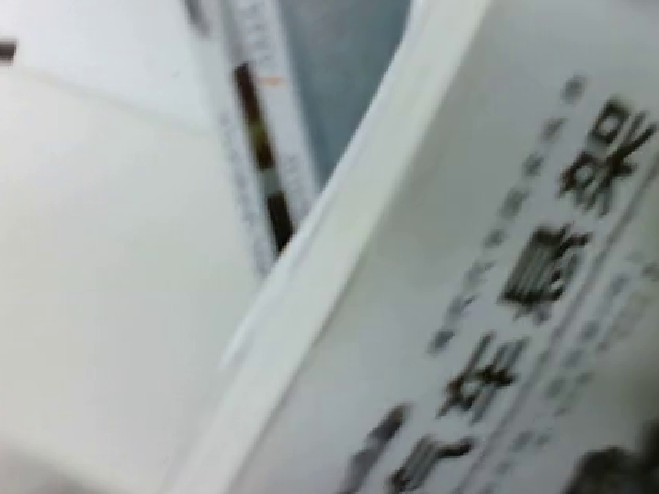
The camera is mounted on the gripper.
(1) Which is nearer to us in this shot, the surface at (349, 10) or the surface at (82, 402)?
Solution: the surface at (349, 10)
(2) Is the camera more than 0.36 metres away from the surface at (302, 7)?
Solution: no
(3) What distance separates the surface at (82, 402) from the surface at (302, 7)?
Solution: 0.289 metres
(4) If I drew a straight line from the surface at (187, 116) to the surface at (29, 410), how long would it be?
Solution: 0.221 metres
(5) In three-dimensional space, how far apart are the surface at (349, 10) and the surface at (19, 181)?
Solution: 0.390 metres
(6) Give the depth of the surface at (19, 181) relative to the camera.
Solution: 0.585 metres
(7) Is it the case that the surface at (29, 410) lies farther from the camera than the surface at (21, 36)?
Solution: no
